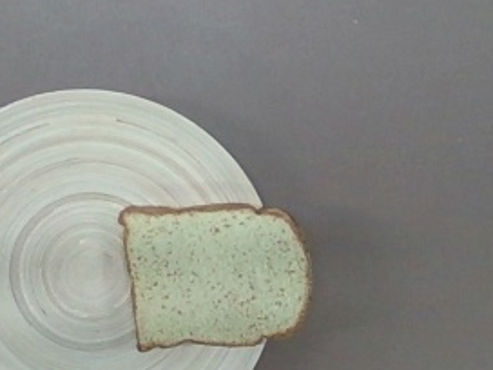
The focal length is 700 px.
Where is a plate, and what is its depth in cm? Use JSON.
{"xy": [9, 274], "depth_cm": 57.3}
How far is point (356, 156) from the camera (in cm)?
57.8
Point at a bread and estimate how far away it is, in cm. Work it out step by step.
Location: (222, 274)
Opposite edges: (130, 279), (311, 270)
Size in the image = sqrt((311 - 130)^2 + (279 - 270)^2) = 181 px
True size: about 14.1 cm
Depth = focal length * true size / size in the image = 700 * 14.1 / 181 = 54.5 cm
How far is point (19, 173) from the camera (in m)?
0.556
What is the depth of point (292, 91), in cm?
57.3
